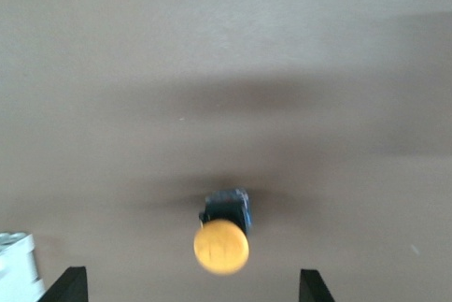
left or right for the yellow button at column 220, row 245 right
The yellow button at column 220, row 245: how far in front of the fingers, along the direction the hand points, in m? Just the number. 0.090
